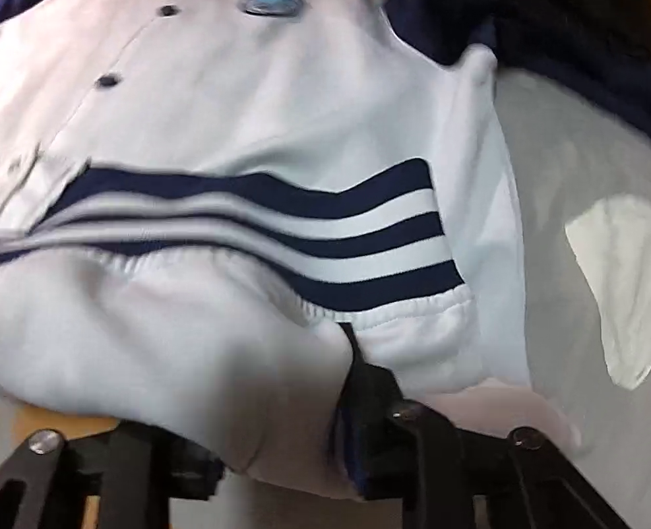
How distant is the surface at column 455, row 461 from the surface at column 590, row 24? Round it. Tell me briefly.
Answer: It's about 45cm.
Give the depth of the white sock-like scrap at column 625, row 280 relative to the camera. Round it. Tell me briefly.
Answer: The white sock-like scrap at column 625, row 280 sits about 19cm away.
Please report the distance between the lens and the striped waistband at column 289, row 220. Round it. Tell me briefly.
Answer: Roughly 19cm.
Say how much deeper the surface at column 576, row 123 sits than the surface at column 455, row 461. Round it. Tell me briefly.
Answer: 19cm farther.
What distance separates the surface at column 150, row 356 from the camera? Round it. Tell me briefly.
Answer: 9cm or so.
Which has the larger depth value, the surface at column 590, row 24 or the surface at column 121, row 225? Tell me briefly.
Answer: The surface at column 590, row 24 is deeper.
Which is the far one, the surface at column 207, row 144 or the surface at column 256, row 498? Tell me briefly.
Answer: The surface at column 207, row 144 is further away.
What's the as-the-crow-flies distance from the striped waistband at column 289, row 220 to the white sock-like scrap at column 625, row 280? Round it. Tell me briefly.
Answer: It's about 19cm.
